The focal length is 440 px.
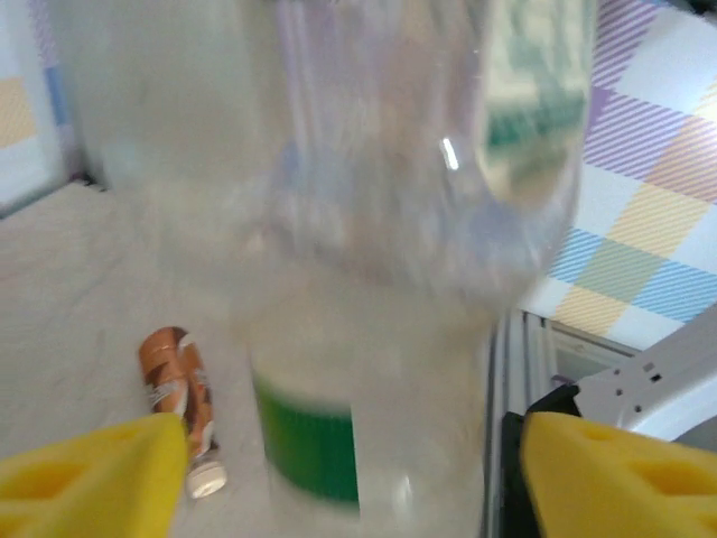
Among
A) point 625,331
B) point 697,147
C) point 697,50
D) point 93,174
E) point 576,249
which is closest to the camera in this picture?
point 697,50

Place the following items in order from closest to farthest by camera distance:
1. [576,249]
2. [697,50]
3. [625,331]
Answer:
1. [697,50]
2. [576,249]
3. [625,331]

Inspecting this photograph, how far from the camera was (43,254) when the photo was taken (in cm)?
58.1

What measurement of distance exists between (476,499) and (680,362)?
9.53 inches

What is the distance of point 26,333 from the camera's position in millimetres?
486

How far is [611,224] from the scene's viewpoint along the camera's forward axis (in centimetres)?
59.3

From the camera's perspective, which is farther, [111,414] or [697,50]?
[697,50]

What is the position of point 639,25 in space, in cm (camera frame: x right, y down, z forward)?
(30.8, -26.3, 46.7)

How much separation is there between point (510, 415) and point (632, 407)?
8.76 inches

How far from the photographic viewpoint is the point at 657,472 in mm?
70

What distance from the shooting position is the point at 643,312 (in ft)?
2.141

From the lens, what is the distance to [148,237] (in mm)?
652

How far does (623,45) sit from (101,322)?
2.213 feet

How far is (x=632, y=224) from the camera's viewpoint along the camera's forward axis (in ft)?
1.922

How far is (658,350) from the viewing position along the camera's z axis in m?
0.335

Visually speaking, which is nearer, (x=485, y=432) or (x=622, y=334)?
(x=485, y=432)

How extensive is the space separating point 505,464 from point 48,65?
814 mm

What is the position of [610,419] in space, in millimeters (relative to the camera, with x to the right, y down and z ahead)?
(200, 116, 337)

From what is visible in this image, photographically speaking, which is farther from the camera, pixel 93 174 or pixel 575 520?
pixel 93 174

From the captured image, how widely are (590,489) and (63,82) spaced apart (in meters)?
0.827

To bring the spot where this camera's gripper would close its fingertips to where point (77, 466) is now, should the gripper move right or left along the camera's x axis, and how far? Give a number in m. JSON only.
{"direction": "left", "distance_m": 0.044}

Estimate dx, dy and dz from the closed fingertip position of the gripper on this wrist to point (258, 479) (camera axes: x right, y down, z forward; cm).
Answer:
(-9.1, 16.5, 32.7)

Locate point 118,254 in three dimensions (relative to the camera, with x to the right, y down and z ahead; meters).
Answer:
(-0.327, -0.022, 0.611)

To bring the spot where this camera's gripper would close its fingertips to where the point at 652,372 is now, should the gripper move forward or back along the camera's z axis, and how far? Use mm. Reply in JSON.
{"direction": "forward", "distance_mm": 238}

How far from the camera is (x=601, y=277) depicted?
0.641 m

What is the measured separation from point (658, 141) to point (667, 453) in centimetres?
58.2

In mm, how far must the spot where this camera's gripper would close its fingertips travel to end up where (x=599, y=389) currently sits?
338
